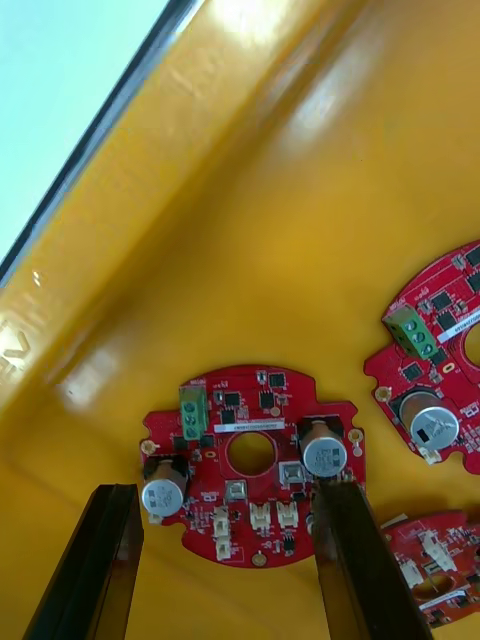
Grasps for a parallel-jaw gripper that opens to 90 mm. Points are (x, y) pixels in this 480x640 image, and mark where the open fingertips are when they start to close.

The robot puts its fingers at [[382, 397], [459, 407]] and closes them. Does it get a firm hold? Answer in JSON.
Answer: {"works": true}

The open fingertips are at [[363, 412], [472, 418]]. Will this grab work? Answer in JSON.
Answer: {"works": true}

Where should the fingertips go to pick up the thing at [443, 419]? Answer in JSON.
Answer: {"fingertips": [[360, 400], [477, 417]]}

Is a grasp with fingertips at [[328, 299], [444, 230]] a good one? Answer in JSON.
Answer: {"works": false, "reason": "misses"}

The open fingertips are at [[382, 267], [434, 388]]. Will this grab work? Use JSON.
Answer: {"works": false, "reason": "blocked"}

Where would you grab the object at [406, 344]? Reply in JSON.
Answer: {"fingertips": [[370, 353], [451, 306]]}

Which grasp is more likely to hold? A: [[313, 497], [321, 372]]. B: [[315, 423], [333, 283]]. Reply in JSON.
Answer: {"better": "A", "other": "finger_hits_object"}

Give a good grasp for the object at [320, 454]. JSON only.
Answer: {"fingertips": [[273, 447], [370, 428]]}

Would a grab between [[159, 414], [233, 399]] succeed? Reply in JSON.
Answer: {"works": true}

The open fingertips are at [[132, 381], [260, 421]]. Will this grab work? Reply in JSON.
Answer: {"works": true}

